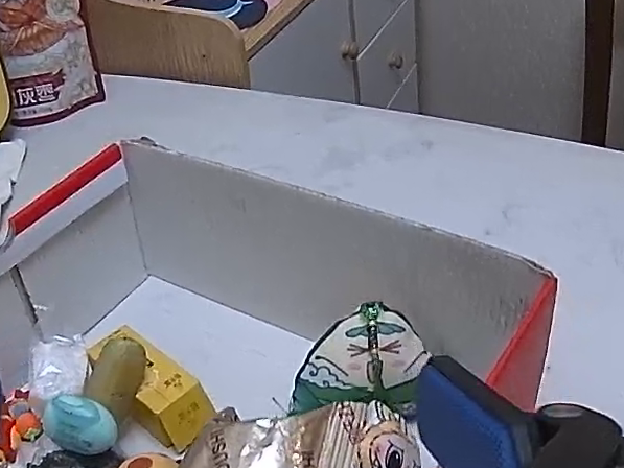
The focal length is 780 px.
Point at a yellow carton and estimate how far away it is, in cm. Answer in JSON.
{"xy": [182, 405], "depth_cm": 40.0}
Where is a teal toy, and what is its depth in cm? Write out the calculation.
Pixel: (79, 423)
Edge pixels: (44, 411), (116, 438)
Apparent size = √((116 - 44)² + (438 - 411)²) = 77 px
True size ≈ 3.9 cm
Depth = focal length × true size / apparent size = 780 × 3.9 / 77 = 39.5 cm
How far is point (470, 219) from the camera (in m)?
0.536
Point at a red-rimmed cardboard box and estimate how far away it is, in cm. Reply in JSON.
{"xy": [527, 343], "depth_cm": 31.1}
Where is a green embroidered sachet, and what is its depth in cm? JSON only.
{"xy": [360, 358], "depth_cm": 37.5}
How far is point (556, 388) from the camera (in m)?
0.399
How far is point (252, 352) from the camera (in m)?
0.463
